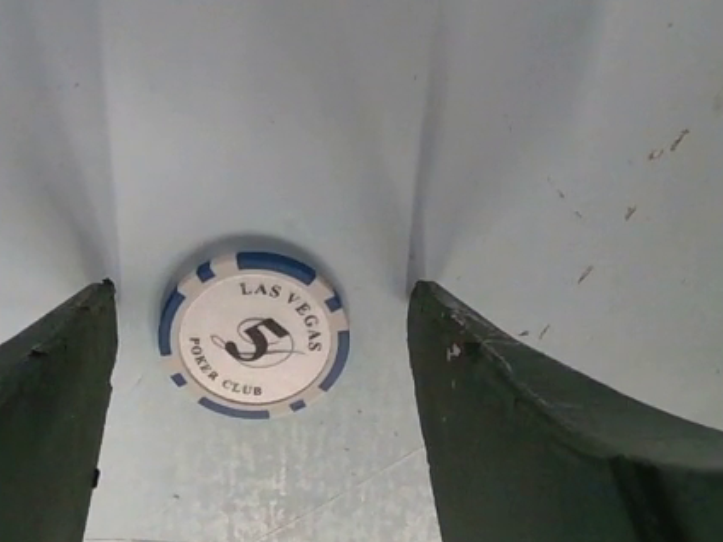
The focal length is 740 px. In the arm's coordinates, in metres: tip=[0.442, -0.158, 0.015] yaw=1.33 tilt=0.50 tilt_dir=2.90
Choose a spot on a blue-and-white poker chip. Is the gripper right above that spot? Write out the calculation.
Blue-and-white poker chip: at (253, 312)
Spot straight below the gripper: (258, 303)
Error right in the picture: about -0.001 m
Error up in the picture: about -0.002 m
Picture right, in the arm's axes = (cos(yaw), sin(yaw)) = (cos(1.33), sin(1.33)) = (0.238, 0.971)
Picture up, in the arm's axes = (-sin(yaw), cos(yaw)) = (-0.971, 0.238)
Move = error right * picture right + error up * picture up = -0.001 * (0.238, 0.971) + (-0.002) * (-0.971, 0.238) = (0.002, -0.001) m
New position = tip + move = (0.442, -0.158) + (0.002, -0.001) = (0.444, -0.159) m
Length of the move = sqrt(0.002^2 + (-0.001)^2) = 0.002 m
Lined up (within 0.02 m)? 0.002 < 0.02, so yes
